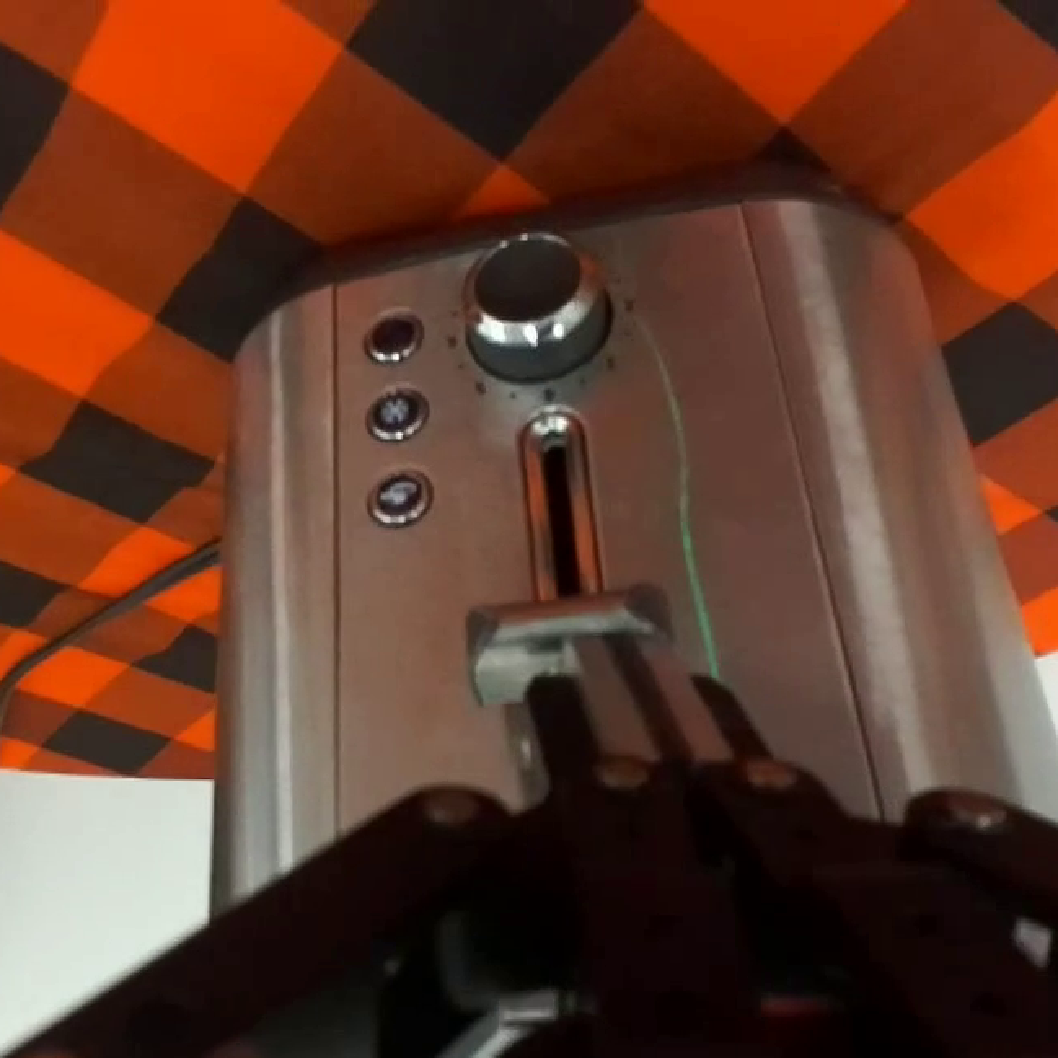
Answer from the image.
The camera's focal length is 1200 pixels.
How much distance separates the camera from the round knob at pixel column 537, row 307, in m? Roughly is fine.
0.21 meters
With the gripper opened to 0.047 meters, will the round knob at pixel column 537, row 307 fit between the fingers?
Yep
